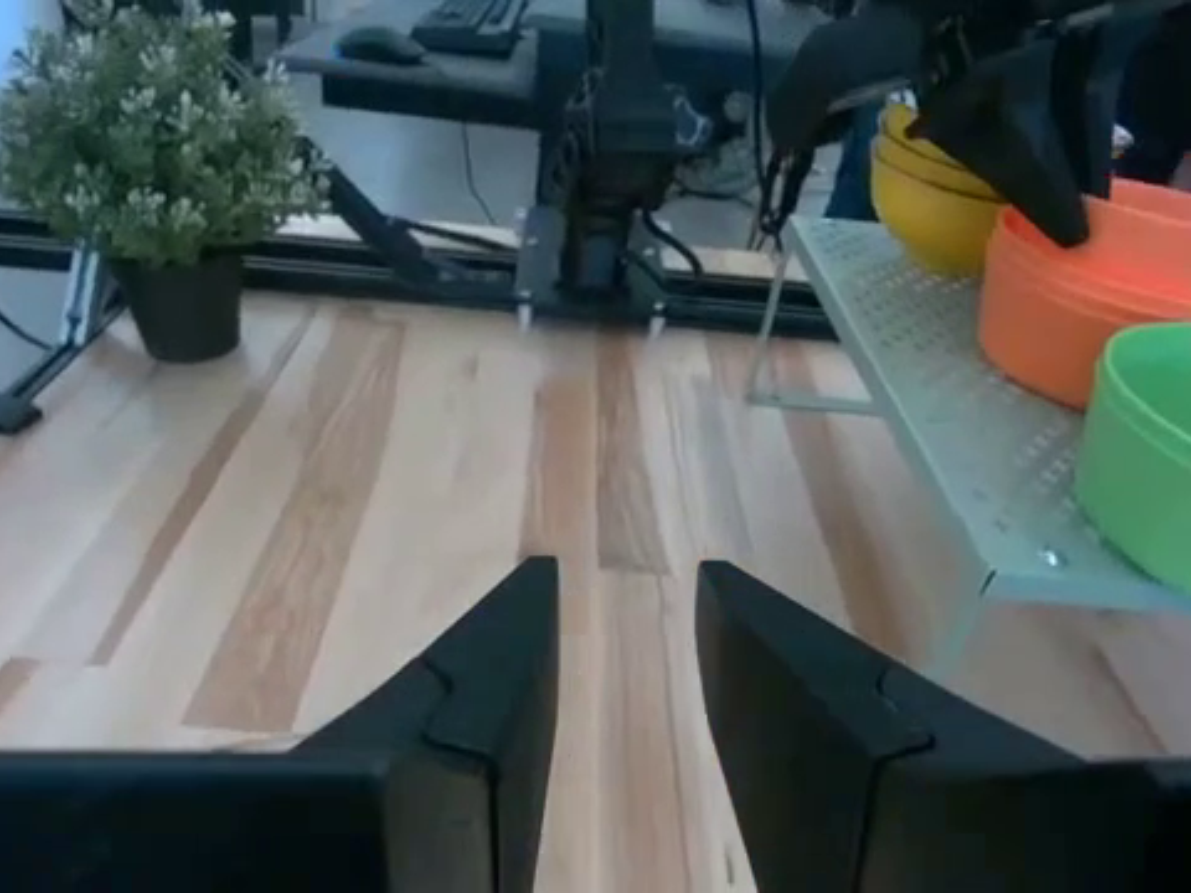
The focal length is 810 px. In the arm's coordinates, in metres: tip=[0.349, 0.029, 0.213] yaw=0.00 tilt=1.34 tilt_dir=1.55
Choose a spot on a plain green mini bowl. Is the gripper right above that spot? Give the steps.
Plain green mini bowl: at (1189, 494)
Where the gripper would land: below the image
Offset right in the image ≈ 0.188 m
Offset up in the image ≈ 0.113 m
Image right, in the arm's axes = (cos(yaw), sin(yaw)) = (cos(0.00), sin(0.00)) = (1.000, 0.000)
Image up, in the arm's axes = (-sin(yaw), cos(yaw)) = (0.000, 1.000)
Move = offset right × image right + offset up × image up = 0.188 × (1.000, 0.000) + 0.113 × (0.000, 1.000) = (0.188, 0.113) m
Goal = tip + move = (0.349, 0.029) + (0.188, 0.113) = (0.537, 0.142) m
Length of the move = √(0.188² + 0.113²) = 0.219 m
Lined up (within 0.02 m)? 0.219 ≥ 0.02, so no
